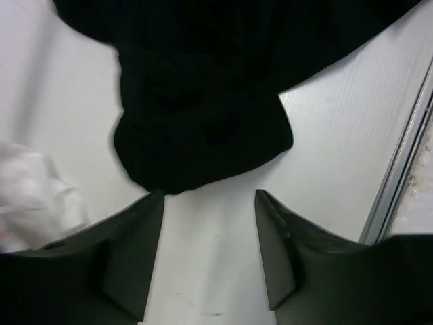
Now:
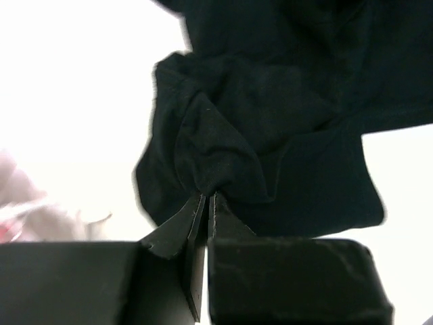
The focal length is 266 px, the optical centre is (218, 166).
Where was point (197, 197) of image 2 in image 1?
on the gripper
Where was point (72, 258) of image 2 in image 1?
on the gripper
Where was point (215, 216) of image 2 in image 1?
on the gripper
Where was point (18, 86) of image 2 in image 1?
out of view
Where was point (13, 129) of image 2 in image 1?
out of view
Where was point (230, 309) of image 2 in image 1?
on the gripper
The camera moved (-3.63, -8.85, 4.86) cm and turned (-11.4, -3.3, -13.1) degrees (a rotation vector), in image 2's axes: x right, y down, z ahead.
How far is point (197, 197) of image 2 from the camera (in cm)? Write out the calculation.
In image 1: it moves with the camera, so can't triangulate
Estimated depth ≈ 12.8 cm
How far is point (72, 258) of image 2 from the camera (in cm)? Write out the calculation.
In image 1: it moves with the camera, so can't triangulate
Estimated depth ≈ 3.3 cm
